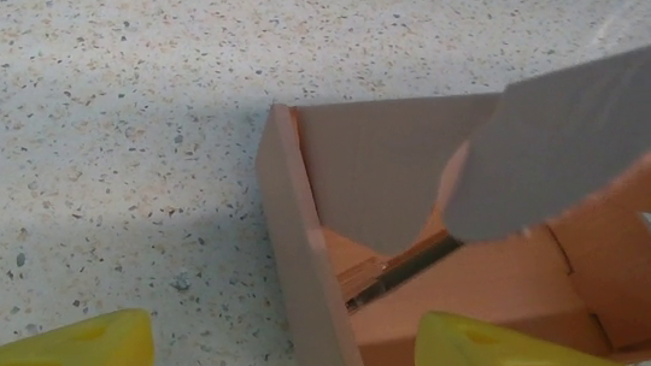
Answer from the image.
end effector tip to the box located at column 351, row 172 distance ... 60 millimetres
